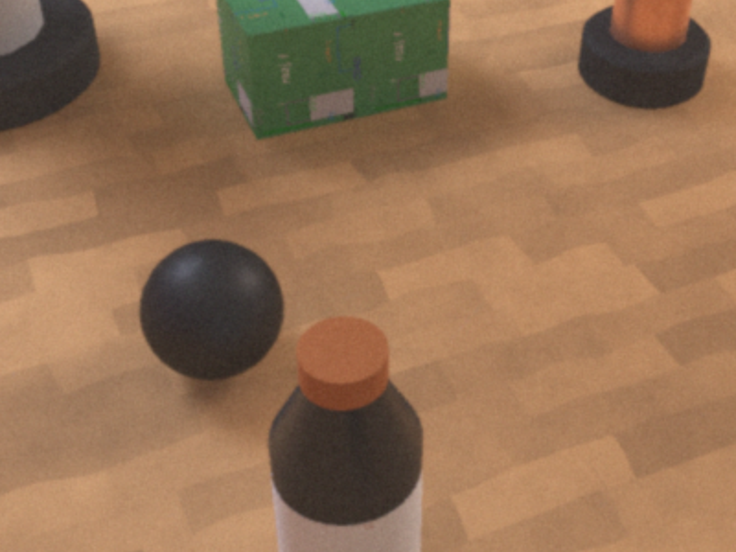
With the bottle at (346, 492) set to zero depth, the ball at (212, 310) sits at 13 cm.
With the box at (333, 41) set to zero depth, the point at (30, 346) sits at -10 cm.
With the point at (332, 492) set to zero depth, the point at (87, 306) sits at 22 cm.
